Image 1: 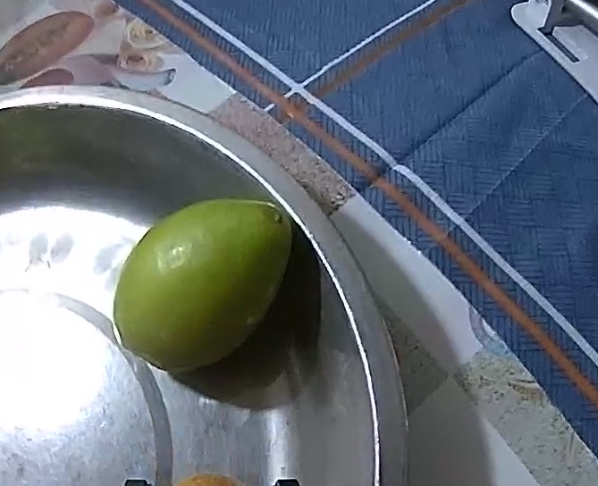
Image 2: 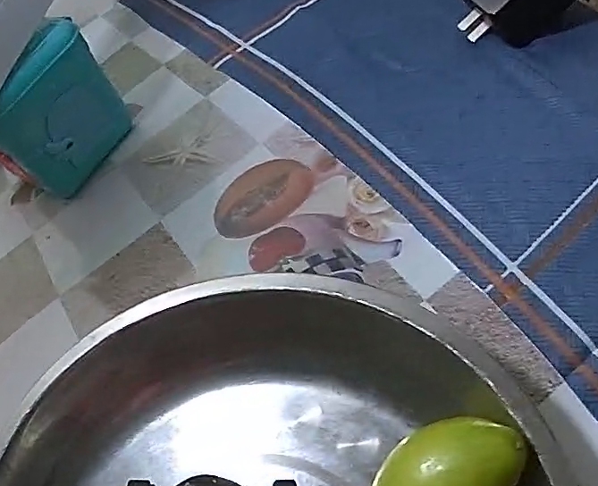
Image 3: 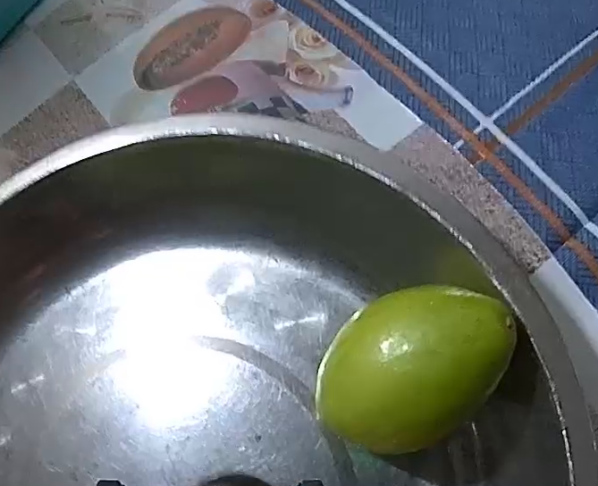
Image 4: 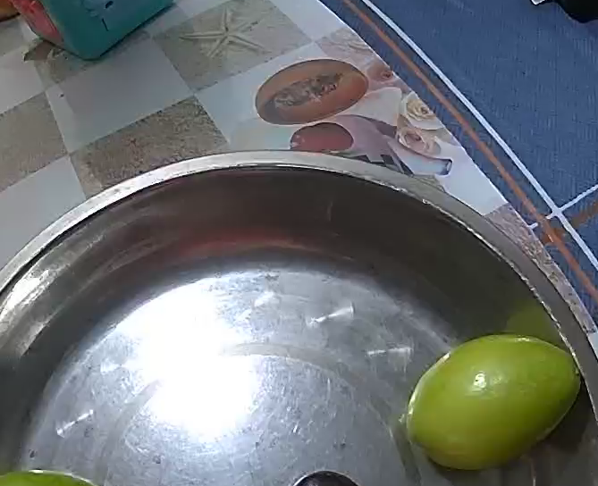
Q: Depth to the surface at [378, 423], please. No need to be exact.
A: About 0.18 m
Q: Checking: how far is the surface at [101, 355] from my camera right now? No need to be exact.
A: About 0.19 m
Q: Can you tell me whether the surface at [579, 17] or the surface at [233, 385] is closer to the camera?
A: The surface at [233, 385]
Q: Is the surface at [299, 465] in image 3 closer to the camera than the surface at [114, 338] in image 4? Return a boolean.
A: True
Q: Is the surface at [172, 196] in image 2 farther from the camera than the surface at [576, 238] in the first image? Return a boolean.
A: True
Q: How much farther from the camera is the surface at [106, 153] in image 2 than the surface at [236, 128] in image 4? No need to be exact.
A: 0.07 m
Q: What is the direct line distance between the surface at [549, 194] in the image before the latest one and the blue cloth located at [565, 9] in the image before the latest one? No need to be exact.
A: About 0.10 m
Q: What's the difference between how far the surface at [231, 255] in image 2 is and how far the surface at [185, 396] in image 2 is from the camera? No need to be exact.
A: About 0.04 m
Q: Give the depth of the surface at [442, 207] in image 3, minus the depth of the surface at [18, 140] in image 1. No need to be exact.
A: -0.03 m
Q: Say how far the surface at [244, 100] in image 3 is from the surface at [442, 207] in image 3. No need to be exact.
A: About 0.09 m
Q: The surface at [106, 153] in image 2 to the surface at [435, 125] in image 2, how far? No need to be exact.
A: About 0.19 m
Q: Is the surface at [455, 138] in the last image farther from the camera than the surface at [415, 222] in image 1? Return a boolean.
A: True
